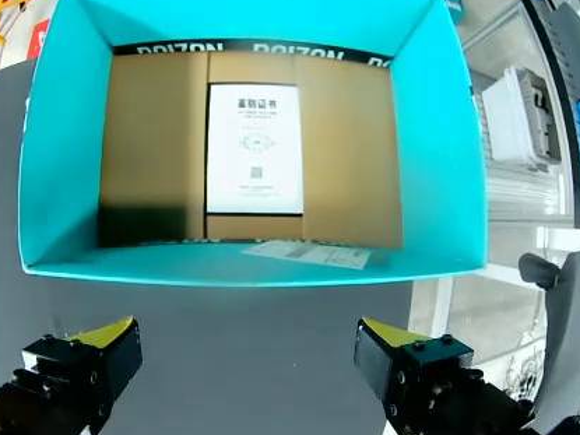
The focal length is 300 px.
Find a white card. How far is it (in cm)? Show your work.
Position in the image: (253, 148)
Opposite edges: (207, 149), (301, 149)
Apparent size = 301 - 207 = 94 px
True size ≈ 11.3 cm
Distance from the camera = focal length × true size / apparent size = 300 × 11.3 / 94 = 36.1 cm
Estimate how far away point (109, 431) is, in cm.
35.1
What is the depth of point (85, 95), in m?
0.28
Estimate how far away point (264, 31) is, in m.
0.30
